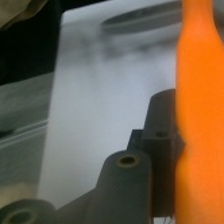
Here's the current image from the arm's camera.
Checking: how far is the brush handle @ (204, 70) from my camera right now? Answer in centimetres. roughly 8.8 cm
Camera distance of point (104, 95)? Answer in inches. roughly 10.2 in
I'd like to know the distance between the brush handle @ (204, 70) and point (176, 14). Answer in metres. roughly 0.199 m
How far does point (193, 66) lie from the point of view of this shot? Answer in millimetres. roughly 90 mm
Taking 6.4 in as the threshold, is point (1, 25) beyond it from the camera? yes
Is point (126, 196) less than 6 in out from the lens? yes
